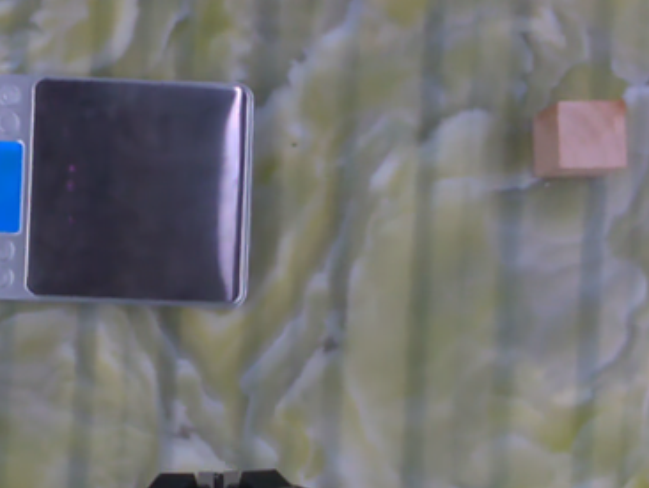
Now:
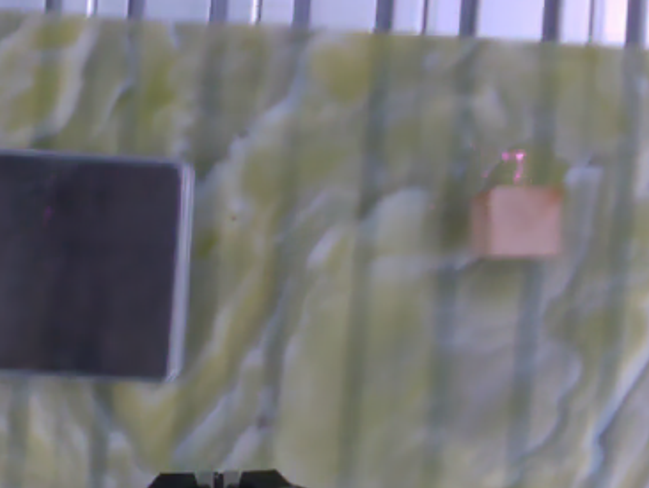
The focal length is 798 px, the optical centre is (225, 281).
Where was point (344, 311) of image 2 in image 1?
[408, 234]
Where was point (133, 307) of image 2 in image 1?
[198, 232]
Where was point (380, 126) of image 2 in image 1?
[439, 48]
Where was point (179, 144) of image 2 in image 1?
[237, 71]
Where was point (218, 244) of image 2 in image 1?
[280, 169]
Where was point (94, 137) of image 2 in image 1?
[152, 65]
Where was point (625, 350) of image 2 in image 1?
out of view
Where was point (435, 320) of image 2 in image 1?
[499, 240]
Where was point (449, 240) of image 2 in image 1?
[511, 160]
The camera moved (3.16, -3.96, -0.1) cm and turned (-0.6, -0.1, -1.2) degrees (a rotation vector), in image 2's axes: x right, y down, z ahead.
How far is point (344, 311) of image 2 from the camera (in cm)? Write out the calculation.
Match in image 1: (408, 234)
Lens distortion: small
Corrected for the turn = (408, 234) rotated by (0.6, 0.1, 1.2) degrees = (411, 229)
Disparity in y = 229 - 311 = -82 px
Pixels from centre = 229 - 281 = -52 px
Depth = (focal length × move down - pixels from centre × move ahead) / disparity = (798 × (-3.96) - (-52) × (-0.1)) / (-82) = (-3160.08 - 5.2) / (-82) = -3165.28 / (-82) = 38.6 cm
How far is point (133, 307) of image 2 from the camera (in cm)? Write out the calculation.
Match in image 1: (198, 232)
Lens distortion: small
Corrected for the turn = (198, 232) rotated by (0.6, 0.1, 1.2) degrees = (200, 223)
Disparity in y = 223 - 307 = -84 px
Pixels from centre = 223 - 281 = -58 px
Depth = (focal length × move down - pixels from centre × move ahead) / disparity = (798 × (-3.96) - (-58) × (-0.1)) / (-84) = (-3160.08 - 5.8) / (-84) = -3165.88 / (-84) = 37.7 cm
